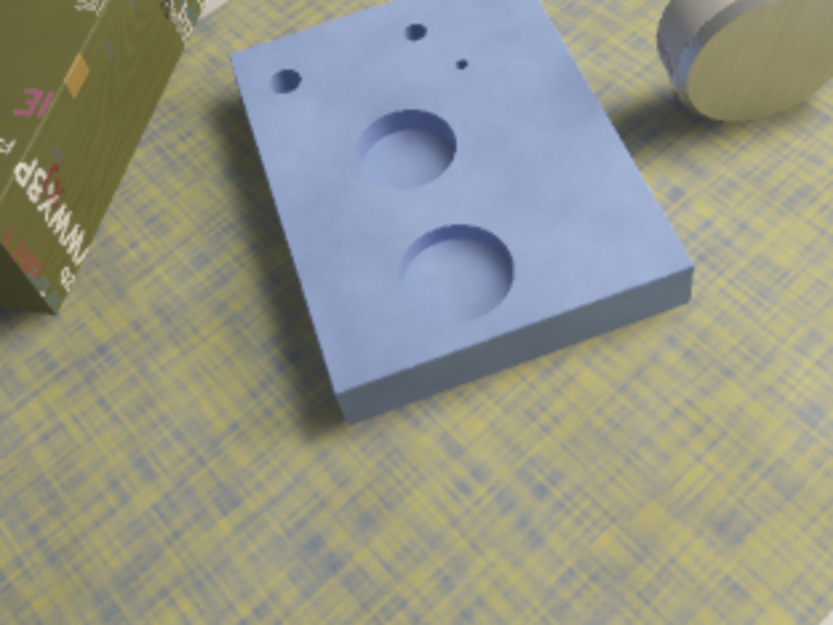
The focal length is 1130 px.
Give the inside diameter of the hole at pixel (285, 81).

0.016 metres

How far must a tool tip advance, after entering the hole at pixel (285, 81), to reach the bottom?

0.013 metres

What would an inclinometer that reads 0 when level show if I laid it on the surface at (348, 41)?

0 deg

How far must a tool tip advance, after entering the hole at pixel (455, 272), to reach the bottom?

0.011 metres

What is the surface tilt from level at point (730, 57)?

90 deg

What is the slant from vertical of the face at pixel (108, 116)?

0 deg

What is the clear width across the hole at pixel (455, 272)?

0.049 metres

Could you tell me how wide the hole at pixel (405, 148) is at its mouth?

0.047 metres

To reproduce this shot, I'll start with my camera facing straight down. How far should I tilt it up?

32 deg

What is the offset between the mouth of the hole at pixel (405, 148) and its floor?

0.014 metres

